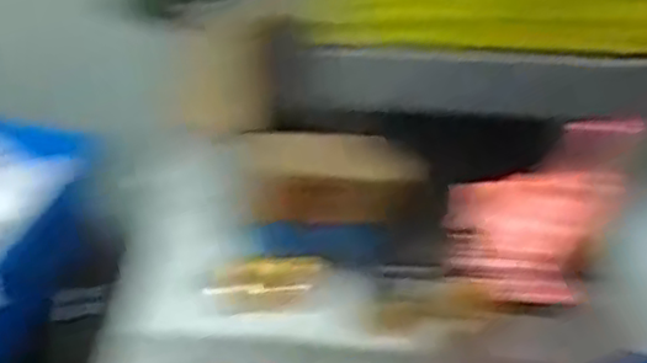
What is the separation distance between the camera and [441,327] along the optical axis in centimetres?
54.0

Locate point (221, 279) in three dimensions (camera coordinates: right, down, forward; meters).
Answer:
(-0.071, 0.069, 0.555)

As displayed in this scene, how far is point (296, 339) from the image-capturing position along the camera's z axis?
54.7 centimetres

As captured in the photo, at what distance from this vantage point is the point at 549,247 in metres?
0.546

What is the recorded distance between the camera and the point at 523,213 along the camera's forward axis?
1.786 ft

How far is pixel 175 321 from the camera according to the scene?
0.551 m

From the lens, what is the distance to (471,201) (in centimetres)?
54.8

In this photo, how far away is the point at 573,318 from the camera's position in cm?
56.1

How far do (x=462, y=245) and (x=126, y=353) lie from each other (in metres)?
0.241

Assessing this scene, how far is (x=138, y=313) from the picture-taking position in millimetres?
556

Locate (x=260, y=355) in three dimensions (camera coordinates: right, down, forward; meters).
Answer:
(-0.043, 0.120, 0.546)

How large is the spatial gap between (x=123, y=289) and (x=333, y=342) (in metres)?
0.157

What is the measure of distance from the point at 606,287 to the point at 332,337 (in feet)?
0.642

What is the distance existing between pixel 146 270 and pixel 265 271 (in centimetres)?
9.3

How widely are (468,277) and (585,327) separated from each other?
3.26 inches

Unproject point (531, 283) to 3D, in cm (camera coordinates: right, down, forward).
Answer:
(13.6, 6.9, 55.7)

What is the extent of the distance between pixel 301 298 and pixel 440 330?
0.094 m

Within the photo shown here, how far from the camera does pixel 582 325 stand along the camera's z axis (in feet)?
1.848
